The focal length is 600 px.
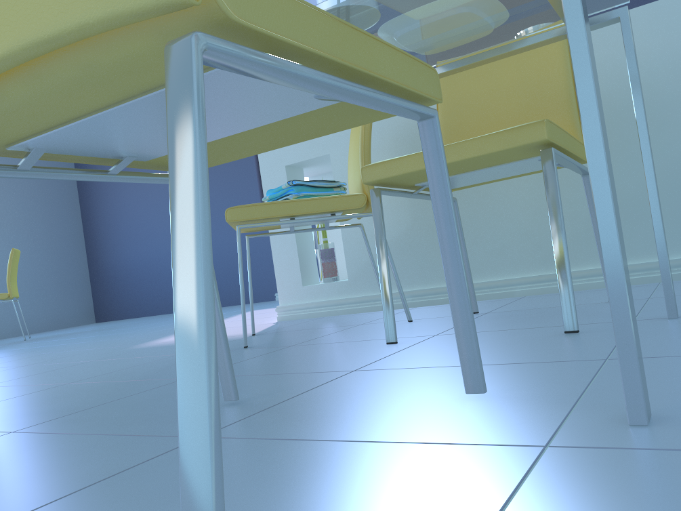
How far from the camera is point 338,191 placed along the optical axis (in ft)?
5.84

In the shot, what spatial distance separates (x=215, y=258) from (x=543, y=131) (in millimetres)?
4805

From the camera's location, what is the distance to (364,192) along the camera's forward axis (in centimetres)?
174

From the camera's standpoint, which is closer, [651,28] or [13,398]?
[13,398]

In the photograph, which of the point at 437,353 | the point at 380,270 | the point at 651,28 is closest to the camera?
the point at 437,353

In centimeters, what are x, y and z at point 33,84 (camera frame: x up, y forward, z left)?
(13, 44, 22)

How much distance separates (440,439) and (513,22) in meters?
0.86

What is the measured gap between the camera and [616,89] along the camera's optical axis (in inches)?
70.3

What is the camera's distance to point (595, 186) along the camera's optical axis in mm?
512

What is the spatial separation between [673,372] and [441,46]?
2.54ft

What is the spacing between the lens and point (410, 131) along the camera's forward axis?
2.13 metres

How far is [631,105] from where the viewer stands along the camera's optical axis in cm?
177

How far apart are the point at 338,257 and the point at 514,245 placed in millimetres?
964

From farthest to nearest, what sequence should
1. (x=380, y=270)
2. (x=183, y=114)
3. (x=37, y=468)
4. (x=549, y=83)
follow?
1. (x=549, y=83)
2. (x=380, y=270)
3. (x=37, y=468)
4. (x=183, y=114)

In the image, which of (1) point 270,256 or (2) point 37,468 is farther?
(1) point 270,256

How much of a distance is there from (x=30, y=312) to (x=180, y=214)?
639cm

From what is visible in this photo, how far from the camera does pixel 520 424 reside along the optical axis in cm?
56

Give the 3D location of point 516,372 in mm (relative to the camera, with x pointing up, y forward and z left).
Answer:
(-154, 791, -232)

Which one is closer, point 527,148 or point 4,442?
point 4,442

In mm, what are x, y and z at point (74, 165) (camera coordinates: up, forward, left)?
(993, 6598, 2924)

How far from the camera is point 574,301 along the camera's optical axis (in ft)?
3.41

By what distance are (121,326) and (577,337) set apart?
12.9ft

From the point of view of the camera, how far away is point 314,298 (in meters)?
2.39
